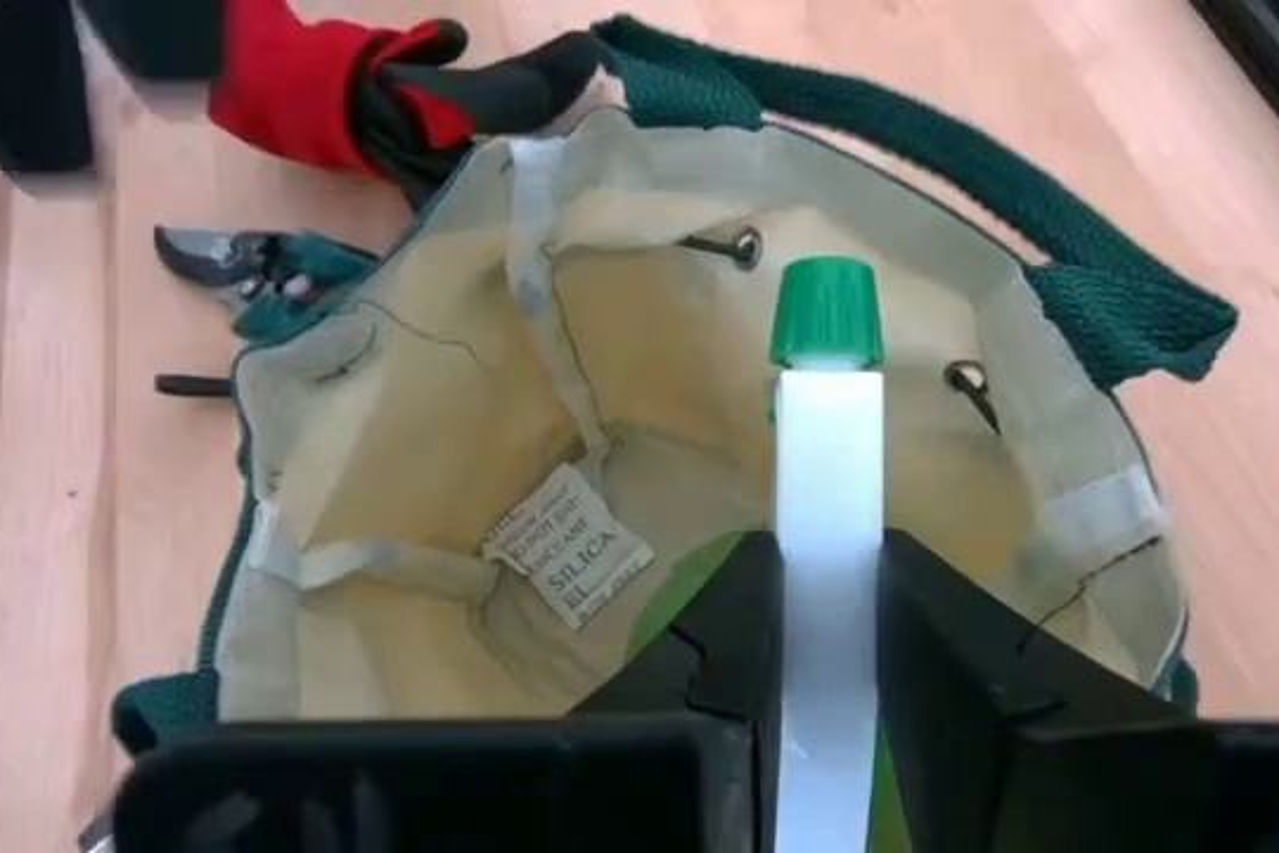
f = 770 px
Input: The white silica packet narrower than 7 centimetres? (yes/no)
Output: yes
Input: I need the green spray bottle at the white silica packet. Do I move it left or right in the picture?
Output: left
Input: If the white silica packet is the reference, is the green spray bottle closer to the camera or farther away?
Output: closer
